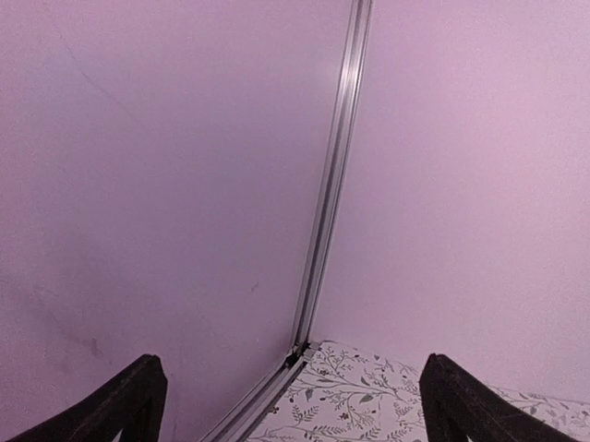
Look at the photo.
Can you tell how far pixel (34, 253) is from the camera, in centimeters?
14.2 cm or so.
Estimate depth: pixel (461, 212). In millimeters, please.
I'd say 482 mm.
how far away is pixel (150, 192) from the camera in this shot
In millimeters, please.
I'd say 221 mm.
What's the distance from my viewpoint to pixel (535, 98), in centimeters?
39.8 cm or so.
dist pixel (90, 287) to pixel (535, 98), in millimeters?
roughly 642 mm
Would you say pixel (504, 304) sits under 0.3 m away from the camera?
No
